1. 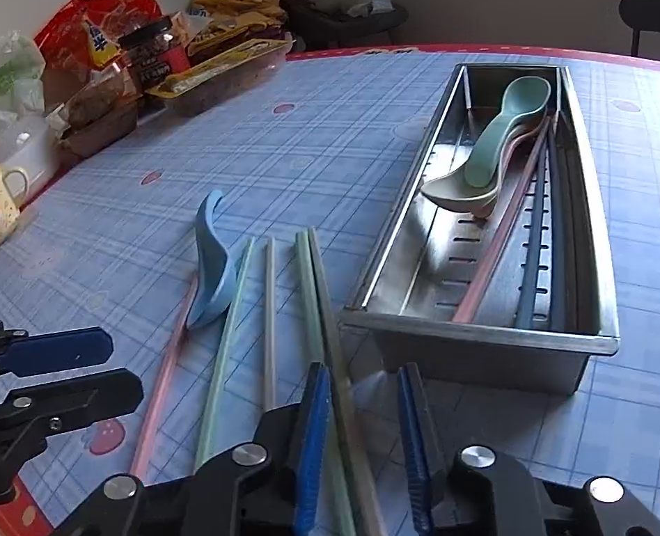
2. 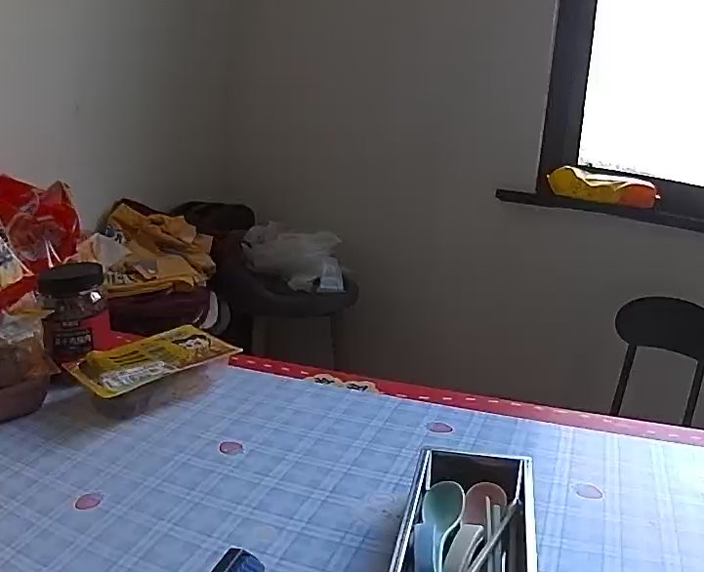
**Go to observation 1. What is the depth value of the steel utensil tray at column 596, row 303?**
5.0in

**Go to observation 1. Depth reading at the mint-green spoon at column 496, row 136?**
9.2in

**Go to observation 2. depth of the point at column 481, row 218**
54.7in

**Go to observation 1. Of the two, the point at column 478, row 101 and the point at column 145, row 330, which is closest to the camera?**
The point at column 145, row 330

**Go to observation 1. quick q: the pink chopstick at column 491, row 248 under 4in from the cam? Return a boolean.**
False

